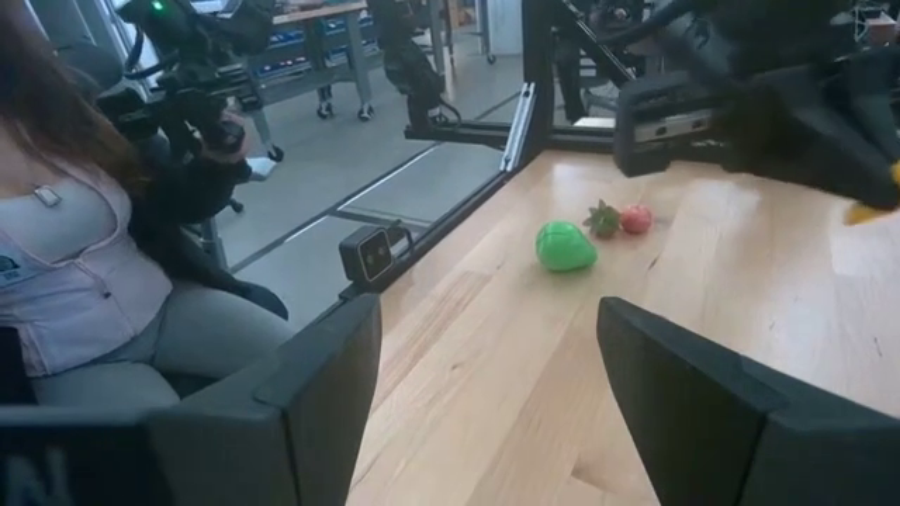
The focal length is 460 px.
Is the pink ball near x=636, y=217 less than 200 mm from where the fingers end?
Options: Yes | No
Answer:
No
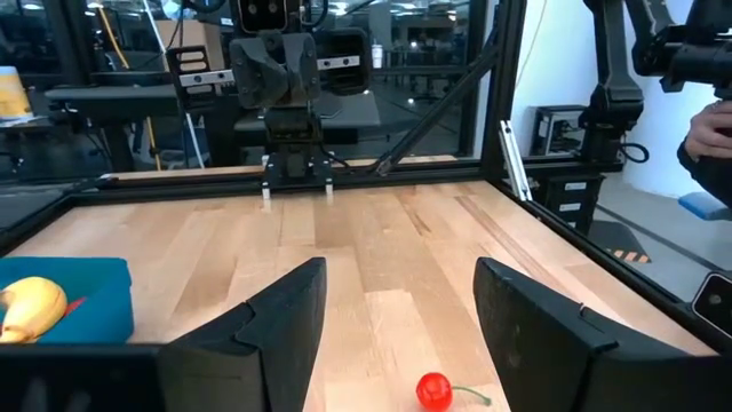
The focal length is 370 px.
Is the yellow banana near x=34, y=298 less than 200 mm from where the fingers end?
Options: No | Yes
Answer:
No
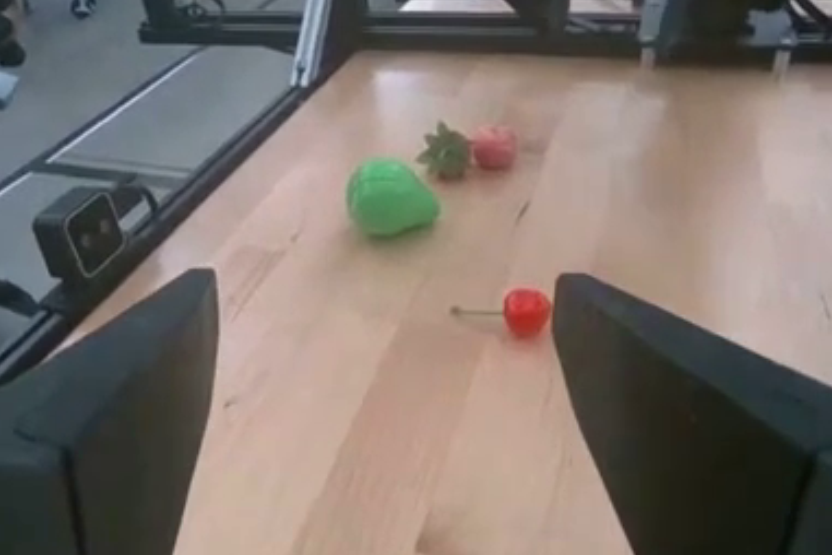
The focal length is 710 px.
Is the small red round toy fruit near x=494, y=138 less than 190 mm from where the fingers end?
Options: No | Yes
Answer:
No
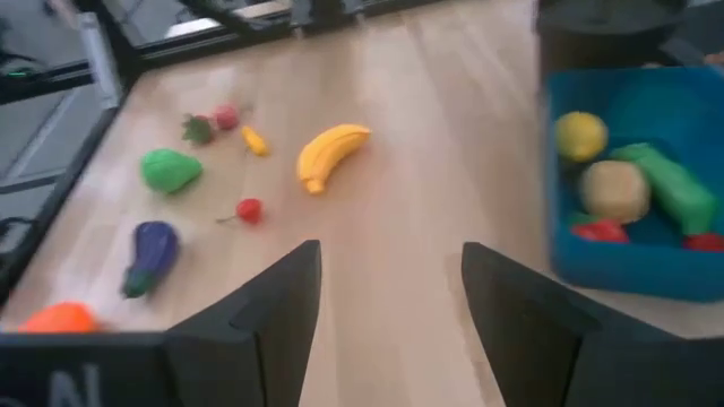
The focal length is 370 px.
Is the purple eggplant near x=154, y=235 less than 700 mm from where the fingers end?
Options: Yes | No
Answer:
Yes
